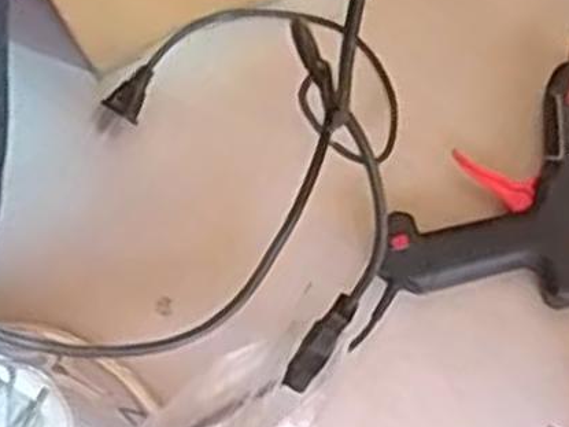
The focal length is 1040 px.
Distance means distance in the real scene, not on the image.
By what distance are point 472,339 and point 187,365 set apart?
179mm

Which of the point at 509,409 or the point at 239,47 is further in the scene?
the point at 239,47

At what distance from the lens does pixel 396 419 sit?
643 millimetres

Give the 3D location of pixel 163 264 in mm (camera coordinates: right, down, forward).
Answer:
(-78, 33, 688)

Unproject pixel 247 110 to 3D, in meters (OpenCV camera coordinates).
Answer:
(-0.025, -0.070, 0.711)

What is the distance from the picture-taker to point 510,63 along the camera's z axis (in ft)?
2.35

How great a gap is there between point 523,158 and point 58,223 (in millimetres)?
308

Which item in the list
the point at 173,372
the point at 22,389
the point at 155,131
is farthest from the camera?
the point at 155,131

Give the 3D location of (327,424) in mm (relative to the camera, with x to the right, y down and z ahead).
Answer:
(26, 129, 642)

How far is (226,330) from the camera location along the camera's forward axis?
2.149ft

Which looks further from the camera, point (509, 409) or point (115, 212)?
point (115, 212)

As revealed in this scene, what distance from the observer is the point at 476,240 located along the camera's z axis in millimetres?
648

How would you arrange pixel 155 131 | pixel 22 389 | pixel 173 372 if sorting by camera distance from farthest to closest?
pixel 155 131 > pixel 173 372 > pixel 22 389

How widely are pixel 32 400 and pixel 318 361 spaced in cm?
16.0

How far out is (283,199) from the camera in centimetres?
69.6

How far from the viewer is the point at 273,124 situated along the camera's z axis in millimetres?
706

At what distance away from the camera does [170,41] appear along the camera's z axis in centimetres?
72.4

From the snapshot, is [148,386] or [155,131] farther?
[155,131]

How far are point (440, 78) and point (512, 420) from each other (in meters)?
0.24

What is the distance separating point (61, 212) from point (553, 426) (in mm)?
345

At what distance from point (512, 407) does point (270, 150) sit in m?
0.23

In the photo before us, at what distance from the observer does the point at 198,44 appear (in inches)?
28.43

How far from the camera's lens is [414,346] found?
25.81 inches
